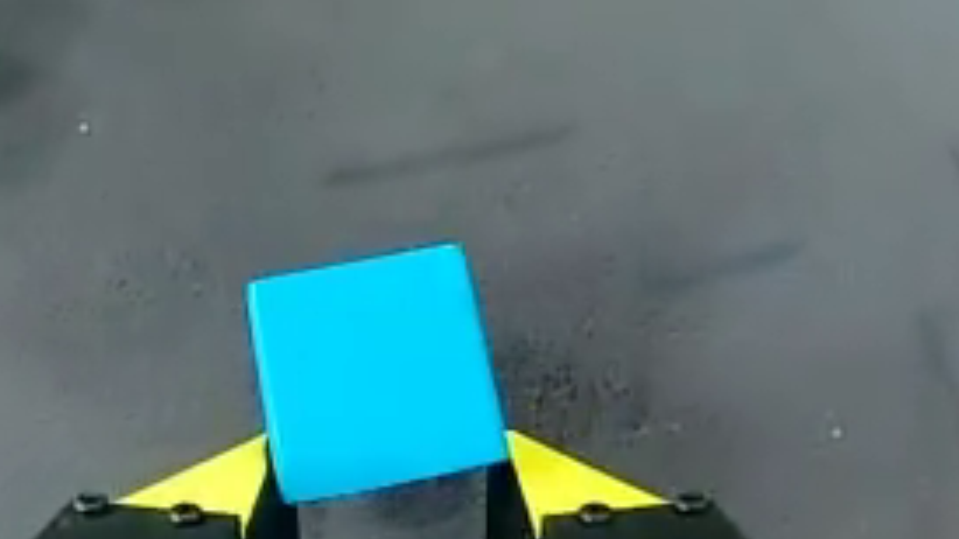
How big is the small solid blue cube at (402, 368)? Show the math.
Actual size ~ 3.2 cm
Opposite edges: (263, 395), (483, 353)
Apparent size = sqrt((483 - 263)**2 + (395 - 353)**2) = 224 px
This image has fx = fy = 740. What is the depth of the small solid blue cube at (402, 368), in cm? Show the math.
Distance from the camera = focal length * actual size / apparent size = 740 * 3.2 / 224 = 10.6 cm
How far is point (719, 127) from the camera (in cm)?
15.5
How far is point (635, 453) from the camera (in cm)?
12.2
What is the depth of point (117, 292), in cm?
13.8
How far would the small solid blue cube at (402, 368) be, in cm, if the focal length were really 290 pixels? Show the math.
Distance from the camera = focal length * actual size / apparent size = 290 * 3.2 / 224 = 4.1 cm
